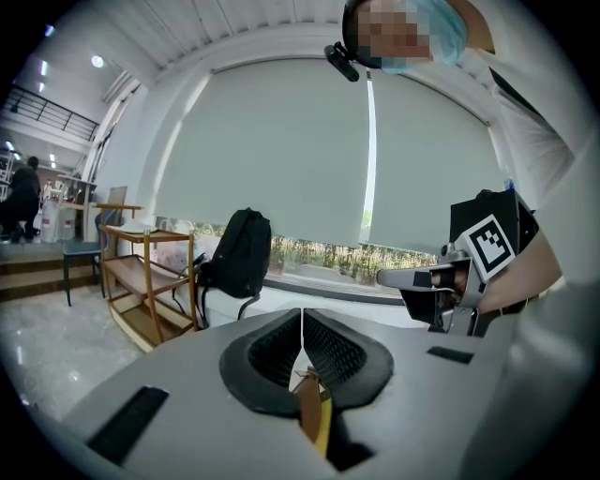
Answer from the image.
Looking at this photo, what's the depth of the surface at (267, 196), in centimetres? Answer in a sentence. From where the picture was taken, the surface at (267, 196) is about 84.5 centimetres away.
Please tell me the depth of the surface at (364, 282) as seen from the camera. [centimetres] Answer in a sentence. The surface at (364, 282) sits 93.8 centimetres from the camera.
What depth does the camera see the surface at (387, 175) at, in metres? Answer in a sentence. Seen from the camera, the surface at (387, 175) lies at a depth of 0.776 metres.
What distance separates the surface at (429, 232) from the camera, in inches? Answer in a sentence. Looking through the camera, the surface at (429, 232) is about 29.3 inches away.
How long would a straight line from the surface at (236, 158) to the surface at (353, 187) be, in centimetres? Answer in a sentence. The surface at (236, 158) and the surface at (353, 187) sit about 81.4 centimetres from each other.
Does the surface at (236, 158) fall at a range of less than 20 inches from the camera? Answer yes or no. No
